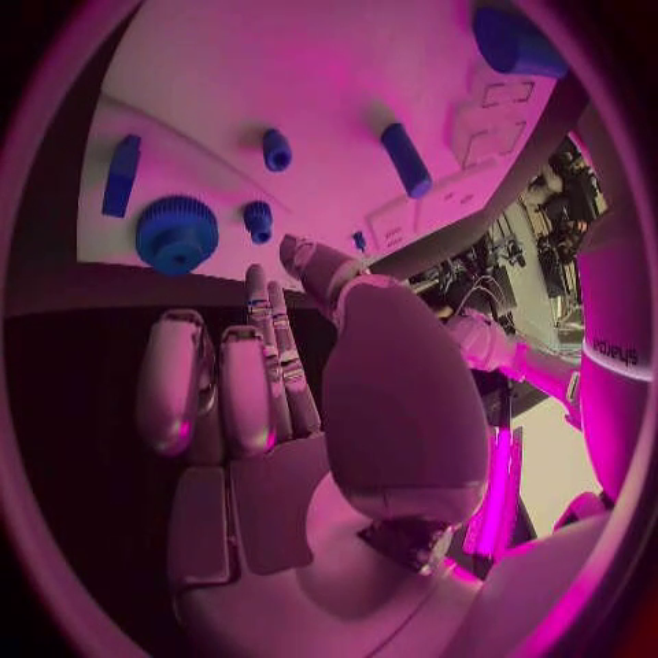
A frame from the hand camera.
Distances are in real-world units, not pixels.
Prompt: How far is point 391,130 located from point 372,159?
Response: 2.7 cm.

Prompt: Which is more close to camera, point 224,218 or point 363,135?
Response: Point 363,135.

Prompt: Estimate the camera's range to point 391,130.
Response: 8.2 cm.

Prompt: Let me know the depth of point 435,285.
Response: 143.6 cm.

